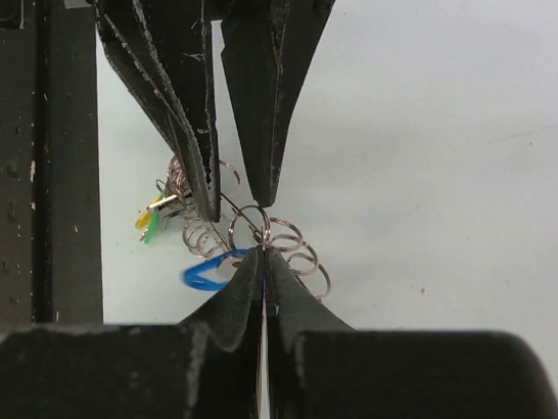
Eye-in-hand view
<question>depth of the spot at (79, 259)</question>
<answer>Maybe 273 millimeters.</answer>
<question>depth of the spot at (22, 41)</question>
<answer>It's 285 millimeters away.</answer>
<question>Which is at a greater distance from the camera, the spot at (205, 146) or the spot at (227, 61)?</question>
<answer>The spot at (227, 61) lies farther out.</answer>
